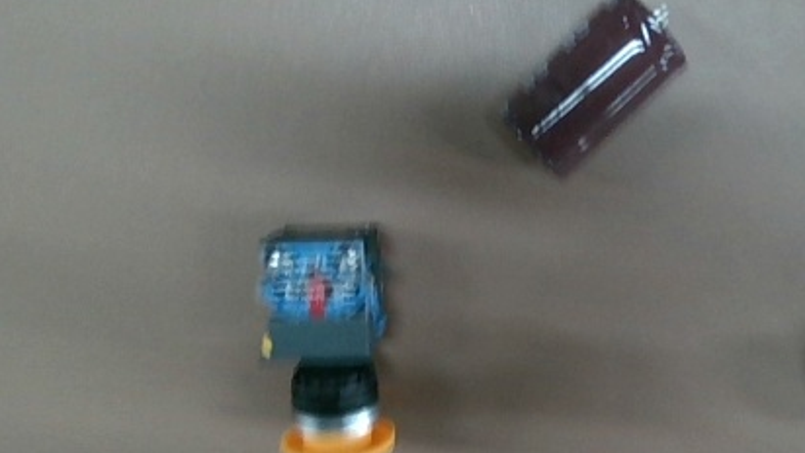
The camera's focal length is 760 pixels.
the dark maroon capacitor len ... 5.3 centimetres
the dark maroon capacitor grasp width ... 2.8 centimetres
